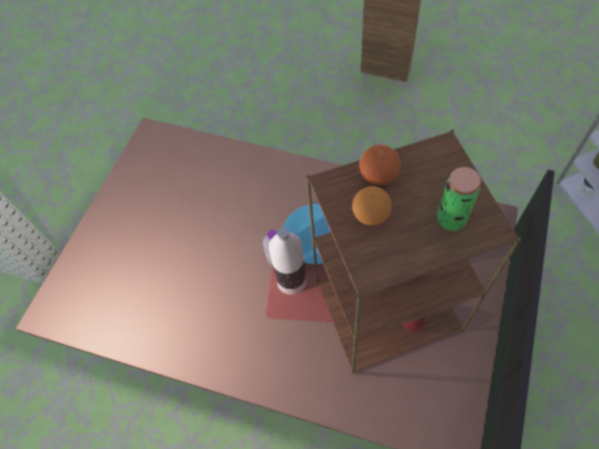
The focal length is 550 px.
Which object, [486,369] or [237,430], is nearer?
[486,369]

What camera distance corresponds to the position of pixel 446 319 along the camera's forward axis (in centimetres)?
156.8

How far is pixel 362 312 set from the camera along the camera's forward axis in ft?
4.268

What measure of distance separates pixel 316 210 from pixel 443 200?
0.777m

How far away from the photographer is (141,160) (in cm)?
192.6

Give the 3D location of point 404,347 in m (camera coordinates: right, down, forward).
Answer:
(0.296, 0.348, 1.536)

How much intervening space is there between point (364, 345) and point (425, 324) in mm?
188

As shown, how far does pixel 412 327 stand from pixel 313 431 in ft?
2.835

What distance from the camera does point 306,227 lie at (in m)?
1.751

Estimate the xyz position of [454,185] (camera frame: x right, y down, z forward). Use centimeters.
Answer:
(27.6, -6.9, 95.9)

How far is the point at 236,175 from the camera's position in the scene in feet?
6.139

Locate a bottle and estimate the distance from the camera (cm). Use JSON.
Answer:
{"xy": [287, 261], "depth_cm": 144.6}

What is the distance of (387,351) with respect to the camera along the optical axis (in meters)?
1.534

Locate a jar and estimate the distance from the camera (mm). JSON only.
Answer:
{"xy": [458, 198], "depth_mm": 971}

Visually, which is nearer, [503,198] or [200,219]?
[200,219]

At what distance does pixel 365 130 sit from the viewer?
2.856 metres

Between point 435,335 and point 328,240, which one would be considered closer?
point 328,240

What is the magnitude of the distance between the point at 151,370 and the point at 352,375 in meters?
0.563

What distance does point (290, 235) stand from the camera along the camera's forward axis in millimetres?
1431
